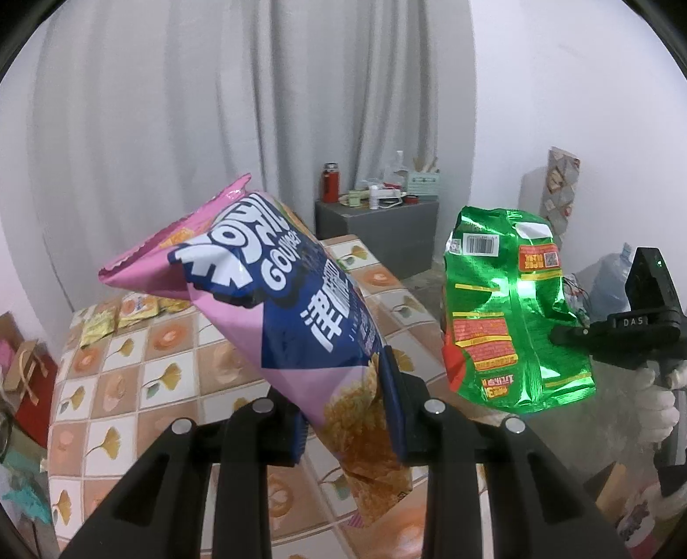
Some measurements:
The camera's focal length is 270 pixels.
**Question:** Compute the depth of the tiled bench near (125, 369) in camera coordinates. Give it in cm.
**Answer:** 29.0 centimeters

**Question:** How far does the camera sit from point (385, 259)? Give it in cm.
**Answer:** 124.8 centimeters

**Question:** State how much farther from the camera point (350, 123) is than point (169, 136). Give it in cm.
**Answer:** 41.8 centimeters

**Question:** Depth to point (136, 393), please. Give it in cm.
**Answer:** 25.9 centimeters

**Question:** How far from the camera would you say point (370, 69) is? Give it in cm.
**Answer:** 107.0 centimeters

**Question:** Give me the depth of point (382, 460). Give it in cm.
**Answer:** 9.7 centimeters

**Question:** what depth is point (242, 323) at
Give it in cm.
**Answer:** 6.9 centimeters

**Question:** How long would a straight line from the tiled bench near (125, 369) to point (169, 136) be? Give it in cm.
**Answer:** 94.4 centimeters

